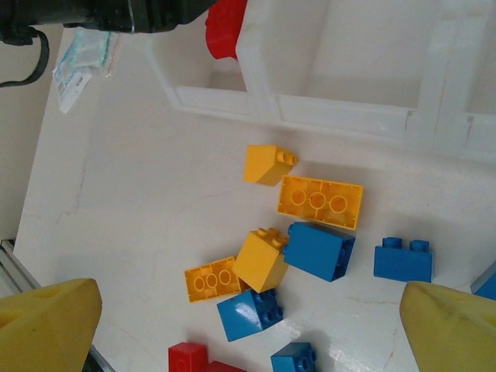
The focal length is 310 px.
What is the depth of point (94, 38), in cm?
49.0
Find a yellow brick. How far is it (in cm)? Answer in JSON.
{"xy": [260, 266], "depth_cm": 23.9}
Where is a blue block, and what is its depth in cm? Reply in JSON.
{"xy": [249, 313], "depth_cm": 24.1}
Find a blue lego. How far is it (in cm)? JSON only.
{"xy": [395, 263], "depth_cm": 18.5}
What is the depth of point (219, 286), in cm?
27.7
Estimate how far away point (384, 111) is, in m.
0.18
